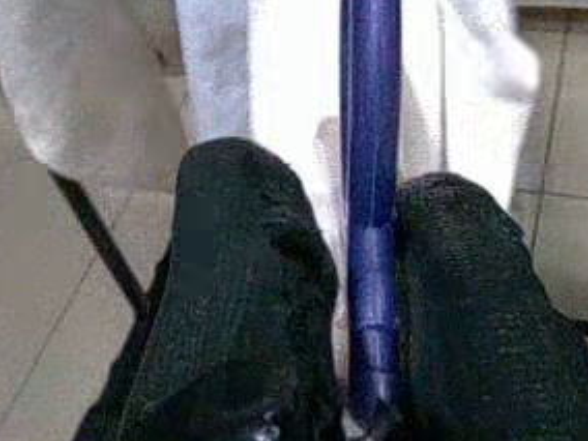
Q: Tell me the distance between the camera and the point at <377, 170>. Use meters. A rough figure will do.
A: 0.09
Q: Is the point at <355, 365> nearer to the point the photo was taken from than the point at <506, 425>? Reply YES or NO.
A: NO.
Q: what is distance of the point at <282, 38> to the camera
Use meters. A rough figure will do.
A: 0.12
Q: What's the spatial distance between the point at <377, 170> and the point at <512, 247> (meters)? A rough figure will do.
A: 0.02
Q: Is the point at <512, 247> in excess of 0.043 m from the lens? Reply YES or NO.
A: YES.
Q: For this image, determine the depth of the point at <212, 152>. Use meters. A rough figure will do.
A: 0.09
